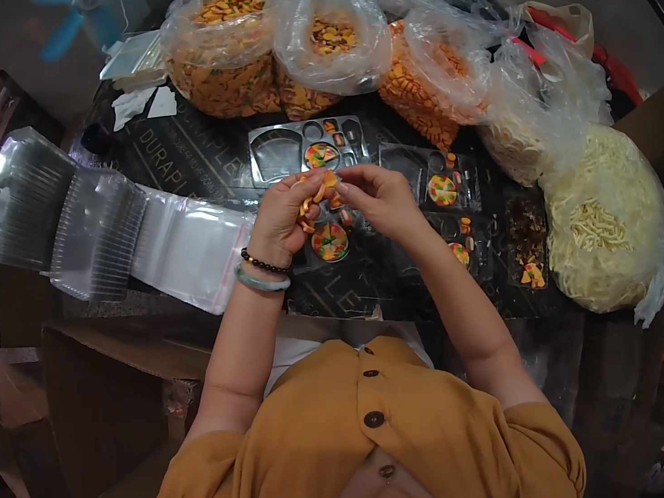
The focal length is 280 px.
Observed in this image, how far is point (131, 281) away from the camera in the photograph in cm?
39.0

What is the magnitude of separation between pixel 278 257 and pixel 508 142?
1.438 ft

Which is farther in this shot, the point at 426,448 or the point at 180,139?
the point at 180,139

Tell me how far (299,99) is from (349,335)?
44.5cm

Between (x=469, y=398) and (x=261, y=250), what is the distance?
275mm

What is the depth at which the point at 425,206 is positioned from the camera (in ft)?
1.486

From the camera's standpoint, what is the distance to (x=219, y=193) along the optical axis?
428mm

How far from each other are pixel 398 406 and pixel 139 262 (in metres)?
0.448

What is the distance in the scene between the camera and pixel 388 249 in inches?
17.01

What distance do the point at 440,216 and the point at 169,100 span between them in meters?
0.594

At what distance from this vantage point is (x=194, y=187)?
0.430m

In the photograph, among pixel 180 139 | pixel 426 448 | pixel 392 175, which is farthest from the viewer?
pixel 180 139

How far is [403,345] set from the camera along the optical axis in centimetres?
45.6

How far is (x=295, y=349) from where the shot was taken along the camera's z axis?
47.8cm

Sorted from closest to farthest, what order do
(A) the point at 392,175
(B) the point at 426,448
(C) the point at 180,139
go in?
1. (B) the point at 426,448
2. (A) the point at 392,175
3. (C) the point at 180,139

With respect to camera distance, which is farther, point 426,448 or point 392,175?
point 392,175

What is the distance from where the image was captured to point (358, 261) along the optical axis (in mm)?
429

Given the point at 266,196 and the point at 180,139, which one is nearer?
the point at 266,196

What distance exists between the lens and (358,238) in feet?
1.417

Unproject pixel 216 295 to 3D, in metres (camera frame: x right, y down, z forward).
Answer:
(-0.176, 0.072, 0.395)

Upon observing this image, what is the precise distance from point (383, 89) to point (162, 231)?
1.514 feet

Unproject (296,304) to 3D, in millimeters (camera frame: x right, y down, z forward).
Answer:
(-54, 83, 412)

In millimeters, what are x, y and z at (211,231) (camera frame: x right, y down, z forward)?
(-189, -27, 407)
